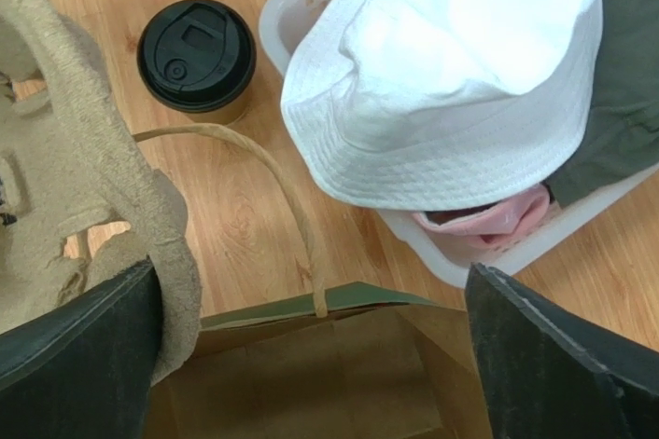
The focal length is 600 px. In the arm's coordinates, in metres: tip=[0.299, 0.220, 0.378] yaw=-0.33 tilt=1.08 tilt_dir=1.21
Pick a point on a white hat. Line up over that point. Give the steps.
White hat: pixel (436, 95)
Where the gripper would land: (306, 315)
Error right in the image ~ 0.068 m
Error up in the image ~ 0.111 m
Image right, in the arm's axes = (cos(yaw), sin(yaw)) = (cos(-0.33), sin(-0.33)) = (0.946, -0.324)
Image up, in the arm's axes = (-sin(yaw), cos(yaw)) = (0.324, 0.946)
Move = error right * image right + error up * image up = 0.068 * (0.946, -0.324) + 0.111 * (0.324, 0.946) = (0.100, 0.083) m
New position = tip + move = (0.299, 0.220) + (0.100, 0.083) = (0.399, 0.303) m
Distance to move = sqrt(0.100**2 + 0.083**2) = 0.130 m
Lined up already (within 0.02 m)? 0.130 >= 0.02, so no
